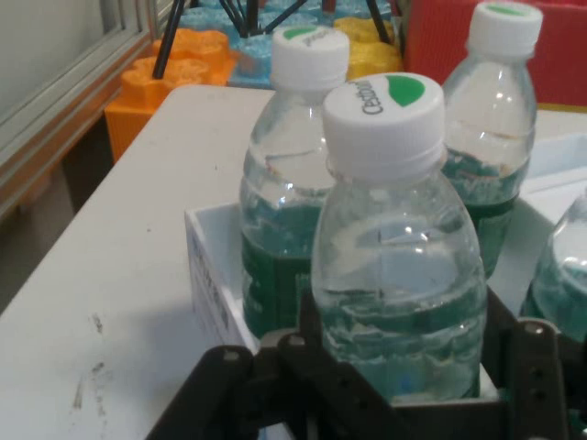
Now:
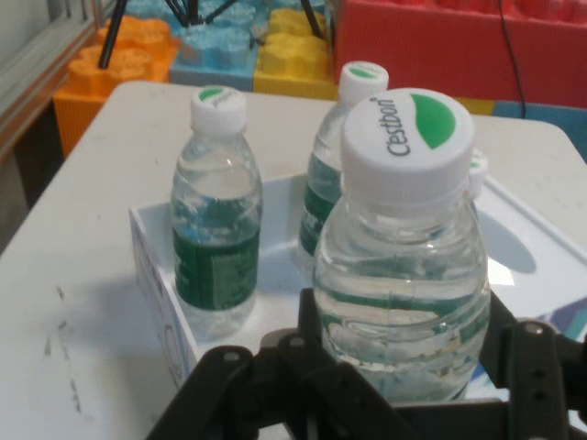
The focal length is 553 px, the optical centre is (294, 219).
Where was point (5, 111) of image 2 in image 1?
[51, 121]
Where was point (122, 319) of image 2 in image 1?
[174, 358]
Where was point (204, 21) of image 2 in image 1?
[263, 31]
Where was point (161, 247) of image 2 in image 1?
[225, 265]
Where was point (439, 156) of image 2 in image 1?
moved
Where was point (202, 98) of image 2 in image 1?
[289, 37]
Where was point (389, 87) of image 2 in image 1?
hidden
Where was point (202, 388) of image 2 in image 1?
on the gripper
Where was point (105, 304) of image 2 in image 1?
[154, 338]
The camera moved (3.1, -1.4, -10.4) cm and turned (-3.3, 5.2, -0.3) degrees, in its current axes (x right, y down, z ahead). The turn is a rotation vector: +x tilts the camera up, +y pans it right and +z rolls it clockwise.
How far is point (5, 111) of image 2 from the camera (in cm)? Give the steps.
Match in image 1: (51, 121)
Lens distortion: small
With the camera's turn undone = (51, 121) rotated by (3.3, -5.2, 0.3) degrees = (-14, 81)
Shift in y = 81 − 111 = -30 px
Pixels from centre = 81 − 219 = -138 px
Depth = (focal length × move down − pixels from centre × move ahead) / shift = (553 × (-1.4) − (-138) × (-10.4)) / (-30) = (-774.2 − 1435.2) / (-30) = -2209.4 / (-30) = 73.6 cm
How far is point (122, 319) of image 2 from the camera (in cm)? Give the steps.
Match in image 1: (174, 358)
Lens distortion: small
With the camera's turn undone = (174, 358) rotated by (3.3, -5.2, 0.3) degrees = (121, 327)
Shift in y = 327 − 319 = 8 px, too small to triangulate
Depth by eye ≈ 42.3 cm
